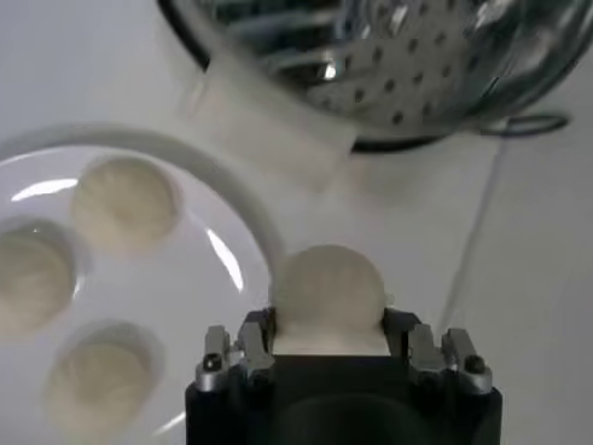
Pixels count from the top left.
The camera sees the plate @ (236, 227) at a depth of 0.40 m.
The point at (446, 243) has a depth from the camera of 0.49 m.
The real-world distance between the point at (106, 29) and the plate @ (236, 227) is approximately 0.22 m.
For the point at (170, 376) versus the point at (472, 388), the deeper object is the point at (170, 376).
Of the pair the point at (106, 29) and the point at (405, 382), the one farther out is the point at (106, 29).
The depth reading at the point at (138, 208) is 0.38 m.
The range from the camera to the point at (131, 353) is 0.39 m.
